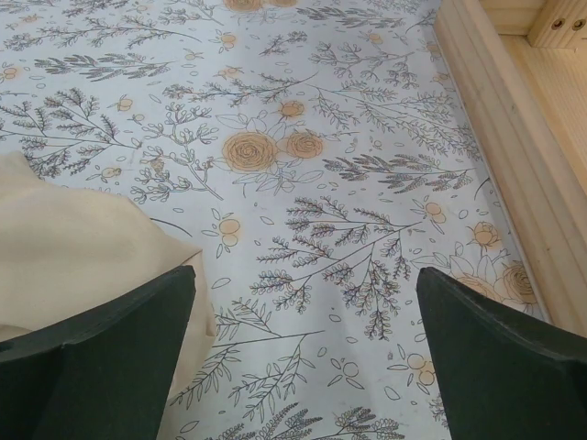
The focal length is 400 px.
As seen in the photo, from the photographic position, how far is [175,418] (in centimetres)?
19.1

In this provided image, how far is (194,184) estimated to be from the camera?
0.883ft

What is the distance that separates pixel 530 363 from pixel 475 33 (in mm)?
308

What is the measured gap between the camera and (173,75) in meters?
0.329

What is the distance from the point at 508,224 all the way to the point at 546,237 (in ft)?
0.123

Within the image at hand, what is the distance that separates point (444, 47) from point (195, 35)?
22.9 centimetres

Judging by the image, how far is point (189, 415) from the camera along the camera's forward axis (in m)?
0.192

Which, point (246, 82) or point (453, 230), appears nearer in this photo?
point (453, 230)

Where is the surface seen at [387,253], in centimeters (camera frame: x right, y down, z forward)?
(6.0, 2.1, 24.7)

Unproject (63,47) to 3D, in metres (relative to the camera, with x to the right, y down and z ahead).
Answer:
(-0.194, -0.146, 0.342)

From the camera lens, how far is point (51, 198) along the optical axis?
6.94 inches

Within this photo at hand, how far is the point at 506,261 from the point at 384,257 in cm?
8.1

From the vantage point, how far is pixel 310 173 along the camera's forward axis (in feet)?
0.916

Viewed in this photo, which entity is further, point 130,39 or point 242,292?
point 130,39

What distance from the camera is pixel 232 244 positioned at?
24.5 cm

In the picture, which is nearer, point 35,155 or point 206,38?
point 35,155

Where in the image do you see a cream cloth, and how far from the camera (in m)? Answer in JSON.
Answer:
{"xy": [14, 229], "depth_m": 0.164}

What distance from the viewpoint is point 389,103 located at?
326 millimetres
